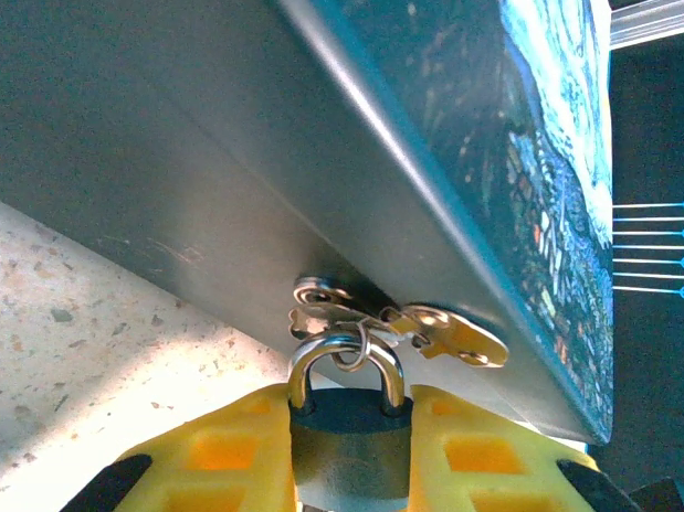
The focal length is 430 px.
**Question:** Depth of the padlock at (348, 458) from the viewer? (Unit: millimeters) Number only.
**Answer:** 80

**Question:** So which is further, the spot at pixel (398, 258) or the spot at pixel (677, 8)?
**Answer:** spot at pixel (677, 8)

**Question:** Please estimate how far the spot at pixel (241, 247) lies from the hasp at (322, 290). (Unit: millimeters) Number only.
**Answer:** 16

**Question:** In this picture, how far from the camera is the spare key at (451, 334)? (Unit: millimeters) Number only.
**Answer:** 74

